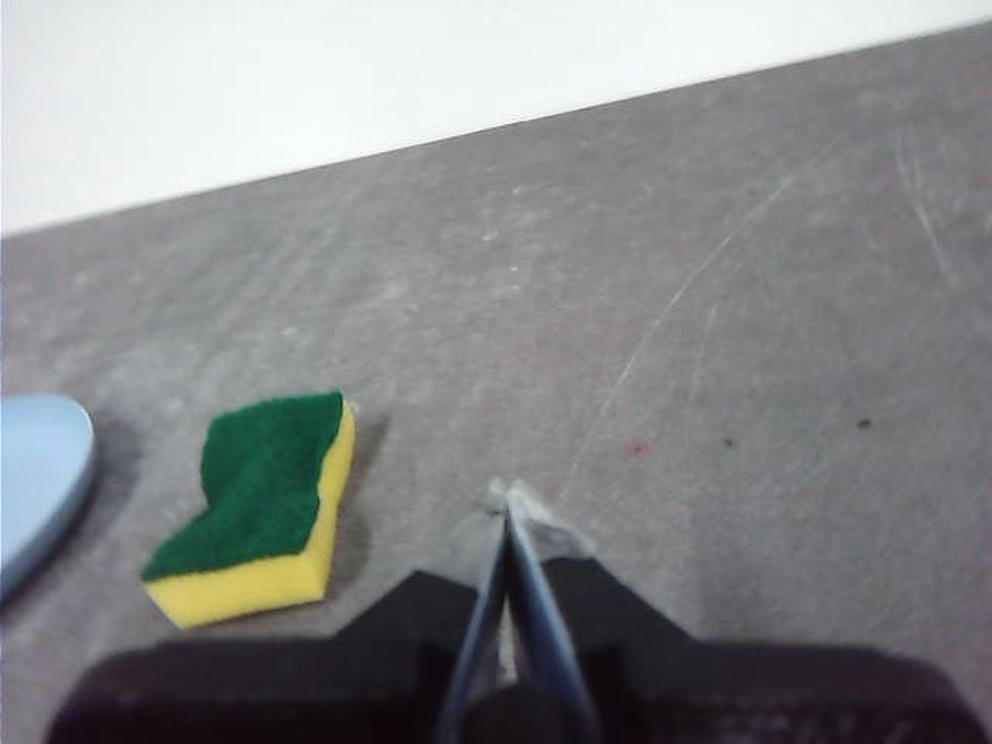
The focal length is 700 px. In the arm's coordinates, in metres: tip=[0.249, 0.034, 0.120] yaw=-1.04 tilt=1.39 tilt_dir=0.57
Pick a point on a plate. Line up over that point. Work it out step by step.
Plate: pixel (34, 481)
Where the gripper would land: below the picture
Gap right in the picture ≈ -0.286 m
Gap up in the picture ≈ 0.193 m
Picture right, in the arm's axes = (cos(yaw), sin(yaw)) = (cos(-1.04), sin(-1.04)) = (0.506, -0.862)
Picture up, in the arm's axes = (-sin(yaw), cos(yaw)) = (0.862, 0.506)
Move = gap right × picture right + gap up × picture up = -0.286 × (0.506, -0.862) + 0.193 × (0.862, 0.506) = (0.022, 0.344) m
New position = tip + move = (0.249, 0.034) + (0.022, 0.344) = (0.271, 0.378) m
Distance to move = √(0.022² + 0.344²) = 0.345 m
Lined up before the move (within 0.02 m)? 0.345 ≥ 0.02, so no
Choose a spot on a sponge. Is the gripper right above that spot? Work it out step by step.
Sponge: pixel (267, 504)
Where the gripper would land: below the picture
Gap right in the picture ≈ -0.117 m
Gap up in the picture ≈ 0.111 m
Picture right, in the arm's axes = (cos(yaw), sin(yaw)) = (cos(-1.04), sin(-1.04)) = (0.506, -0.862)
Picture up, in the arm's axes = (-sin(yaw), cos(yaw)) = (0.862, 0.506)
Move = gap right × picture right + gap up × picture up = -0.117 × (0.506, -0.862) + 0.111 × (0.862, 0.506) = (0.036, 0.157) m
New position = tip + move = (0.249, 0.034) + (0.036, 0.157) = (0.285, 0.191) m
Distance to move = √(0.036² + 0.157²) = 0.161 m
Lined up (within 0.02 m)? 0.161 ≥ 0.02, so no
